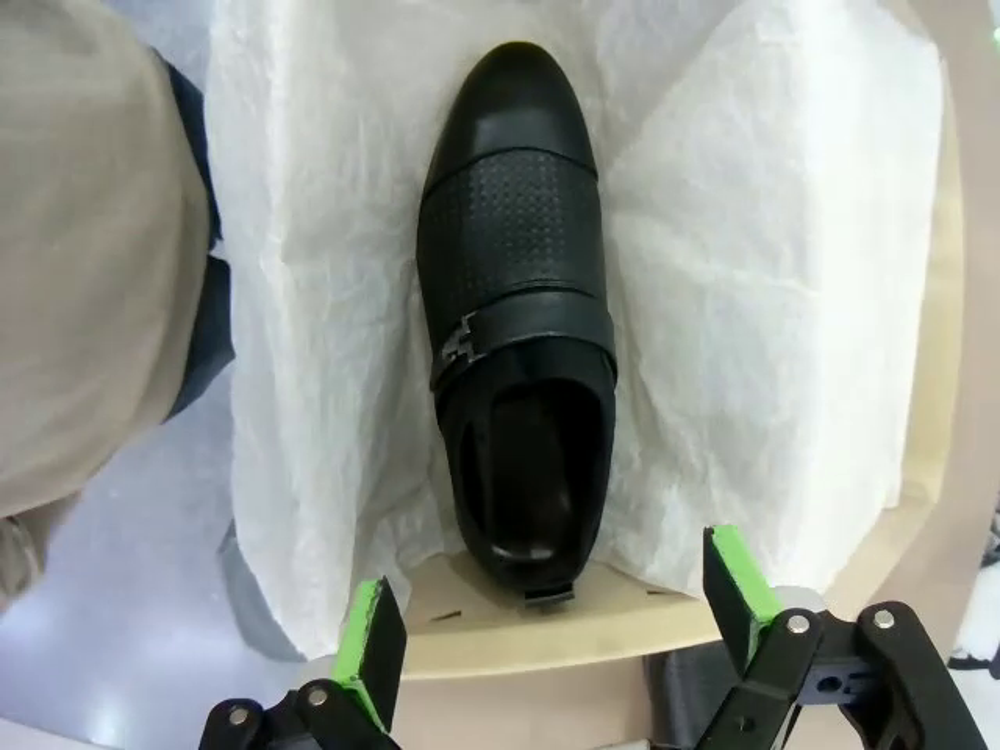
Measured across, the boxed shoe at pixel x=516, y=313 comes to eight centimetres.
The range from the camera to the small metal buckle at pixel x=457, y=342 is twenty-three centimetres.
